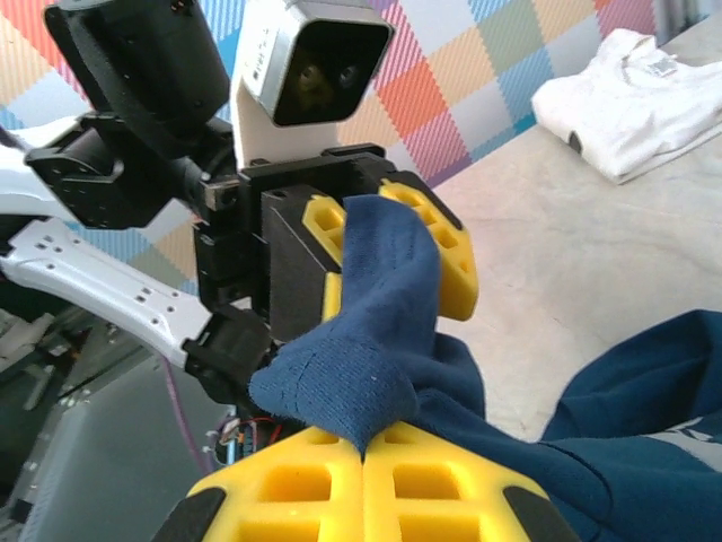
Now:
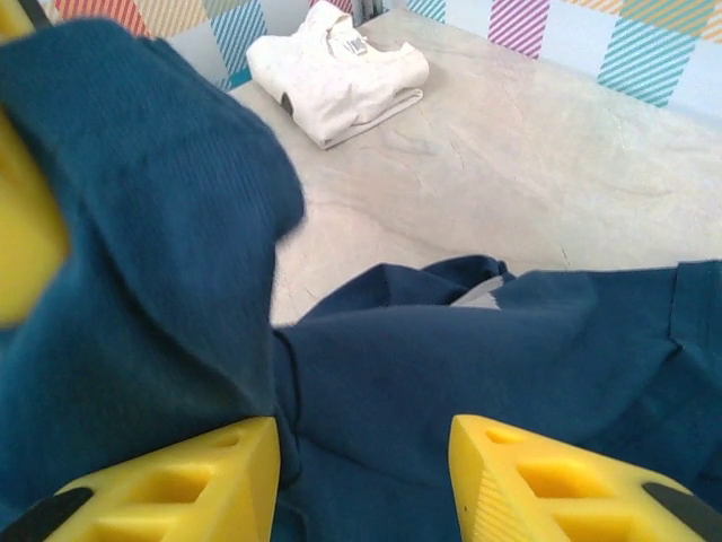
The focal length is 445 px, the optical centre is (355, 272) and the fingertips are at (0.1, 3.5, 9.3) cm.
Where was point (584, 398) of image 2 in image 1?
out of view
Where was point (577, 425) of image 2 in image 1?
out of view
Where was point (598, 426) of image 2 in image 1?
out of view
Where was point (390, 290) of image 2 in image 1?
[713, 343]
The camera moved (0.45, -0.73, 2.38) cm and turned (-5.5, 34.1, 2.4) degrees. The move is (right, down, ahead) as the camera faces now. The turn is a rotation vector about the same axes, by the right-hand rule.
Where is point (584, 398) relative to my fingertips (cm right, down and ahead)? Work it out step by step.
Match in image 1: out of view, so can't triangulate
Estimated depth ≈ 28.7 cm
Right of the camera ≈ 14.9 cm
Down from the camera ≈ 8.2 cm
From the fingertips = (right, down, depth) - fingertips = (14.9, 8.2, 28.7) - (0.1, 3.5, 9.3) = (14.8, 4.7, 19.4) cm
If I closed now, would that point be between the fingertips? no
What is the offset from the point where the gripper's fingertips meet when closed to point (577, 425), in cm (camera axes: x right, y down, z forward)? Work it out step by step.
Match in image 1: out of view, so can't triangulate
Estimated depth ≈ 27.5 cm
Right of the camera = (x - centre x) · depth / focal length = (577 - 355) · 27.5 / 445 = 13.7 cm
Down from the camera = (y - centre y) · depth / focal length = (425 - 272) · 27.5 / 445 = 9.5 cm
From the fingertips = (right, down, depth) - fingertips = (13.7, 9.5, 27.5) - (0.1, 3.5, 9.3) = (13.6, 6.0, 18.2) cm
If I closed now, would that point be between the fingertips? no
